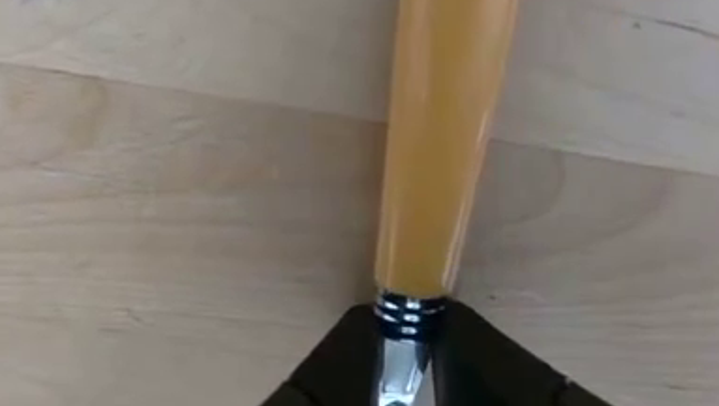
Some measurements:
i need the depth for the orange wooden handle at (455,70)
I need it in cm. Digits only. 7.3
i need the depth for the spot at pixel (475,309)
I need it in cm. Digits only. 8.6
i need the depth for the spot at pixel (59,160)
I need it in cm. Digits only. 7.7
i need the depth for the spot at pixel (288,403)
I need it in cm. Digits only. 6.7
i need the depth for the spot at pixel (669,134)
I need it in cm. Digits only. 7.9
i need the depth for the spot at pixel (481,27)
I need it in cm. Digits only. 7.1
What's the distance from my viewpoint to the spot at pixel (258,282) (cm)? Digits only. 8.4
